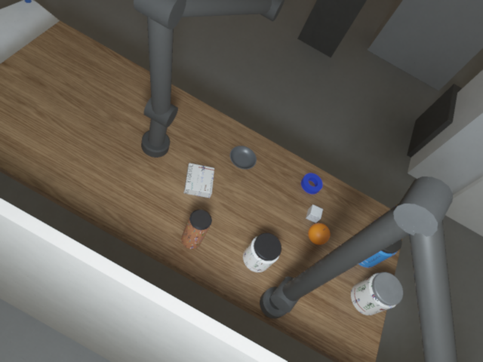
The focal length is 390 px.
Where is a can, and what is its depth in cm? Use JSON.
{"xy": [196, 228], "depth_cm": 89.0}
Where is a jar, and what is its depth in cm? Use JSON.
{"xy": [262, 252], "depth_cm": 94.3}
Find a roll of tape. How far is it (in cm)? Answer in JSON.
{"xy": [315, 180], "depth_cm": 121.0}
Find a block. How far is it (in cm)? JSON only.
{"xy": [314, 213], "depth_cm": 112.1}
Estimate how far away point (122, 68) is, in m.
1.23
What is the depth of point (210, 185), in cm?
107.7
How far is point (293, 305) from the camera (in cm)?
87.8
